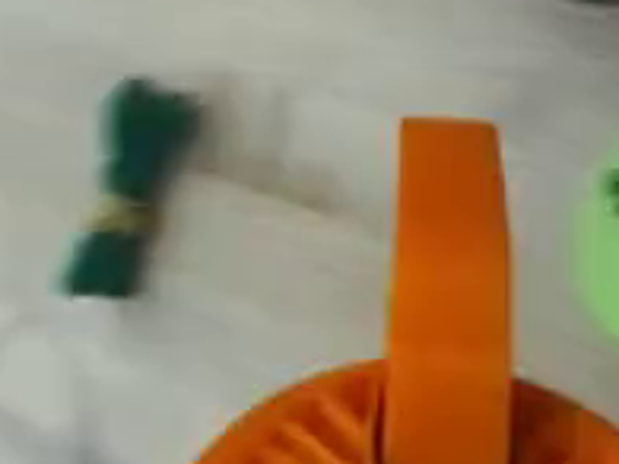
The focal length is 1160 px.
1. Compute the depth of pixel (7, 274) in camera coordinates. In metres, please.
0.574 m
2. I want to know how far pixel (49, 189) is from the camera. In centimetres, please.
56.4 cm
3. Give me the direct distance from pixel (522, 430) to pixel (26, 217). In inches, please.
17.6 in
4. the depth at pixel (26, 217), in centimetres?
57.1 cm
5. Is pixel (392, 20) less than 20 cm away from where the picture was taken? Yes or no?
No
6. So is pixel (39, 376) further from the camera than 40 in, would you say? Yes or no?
No
